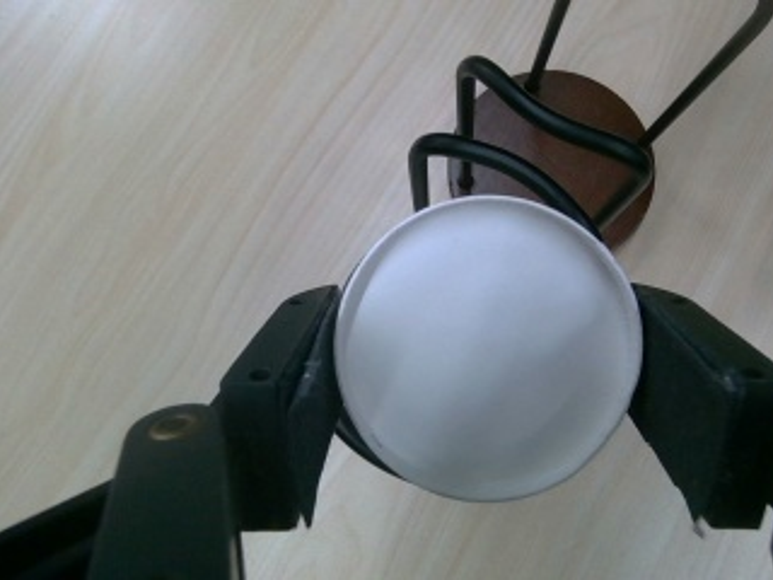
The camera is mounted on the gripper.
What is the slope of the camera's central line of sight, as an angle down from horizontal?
80°
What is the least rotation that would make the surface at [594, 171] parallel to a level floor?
0°
